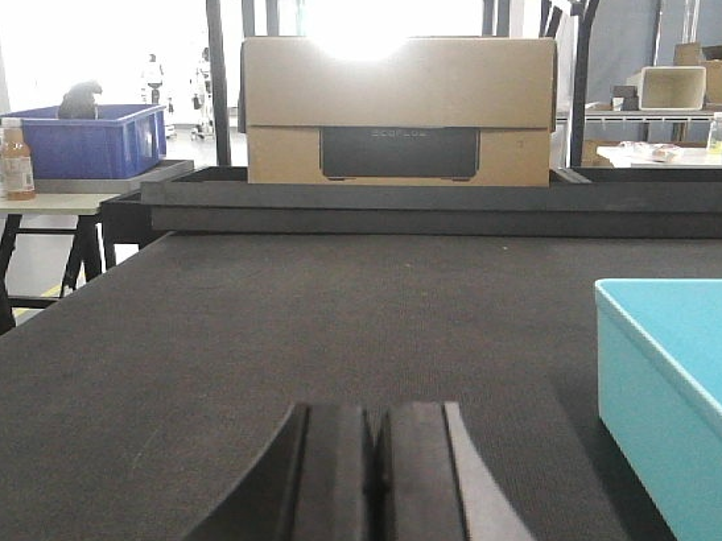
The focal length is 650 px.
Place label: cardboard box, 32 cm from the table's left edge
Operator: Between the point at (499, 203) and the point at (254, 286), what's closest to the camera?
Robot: That's the point at (254, 286).
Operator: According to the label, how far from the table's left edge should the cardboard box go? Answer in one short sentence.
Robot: It should go 32 cm from the table's left edge.
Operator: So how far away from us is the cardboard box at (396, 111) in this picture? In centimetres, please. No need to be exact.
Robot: Depth: 97 centimetres.
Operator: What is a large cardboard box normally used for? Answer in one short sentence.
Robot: It is normally used for packing, storing or shipping goods.
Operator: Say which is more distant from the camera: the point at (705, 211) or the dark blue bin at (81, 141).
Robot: The dark blue bin at (81, 141).
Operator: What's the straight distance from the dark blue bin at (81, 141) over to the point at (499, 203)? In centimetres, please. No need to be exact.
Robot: About 103 centimetres apart.
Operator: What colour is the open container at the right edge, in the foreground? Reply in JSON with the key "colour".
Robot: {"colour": "light blue"}
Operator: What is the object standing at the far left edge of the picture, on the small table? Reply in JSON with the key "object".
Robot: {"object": "bottle"}
